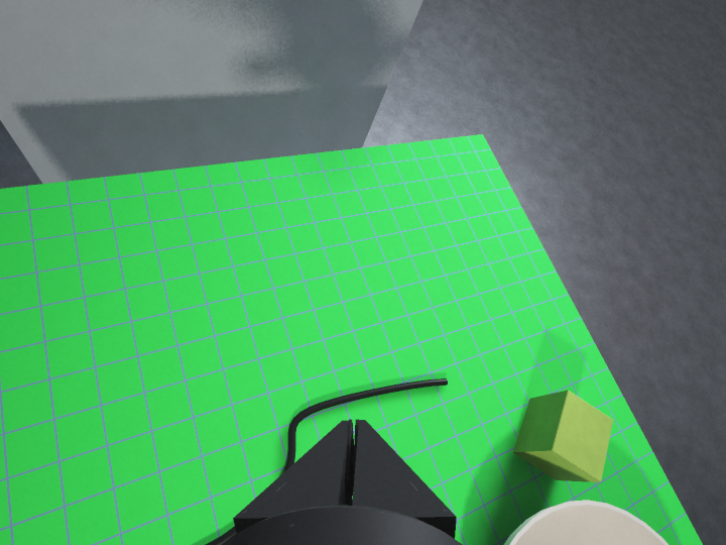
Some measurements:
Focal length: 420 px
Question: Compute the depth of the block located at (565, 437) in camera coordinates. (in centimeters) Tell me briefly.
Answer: About 32.9 centimetres.

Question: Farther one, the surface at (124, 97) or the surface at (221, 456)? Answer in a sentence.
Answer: That's the surface at (124, 97).

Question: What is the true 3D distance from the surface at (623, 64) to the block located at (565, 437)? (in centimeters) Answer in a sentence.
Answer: I get 242.2 centimetres.

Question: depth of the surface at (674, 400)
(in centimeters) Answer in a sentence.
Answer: It's 134.2 centimetres away.

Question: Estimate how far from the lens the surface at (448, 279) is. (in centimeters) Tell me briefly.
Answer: About 42.1 centimetres from the camera.

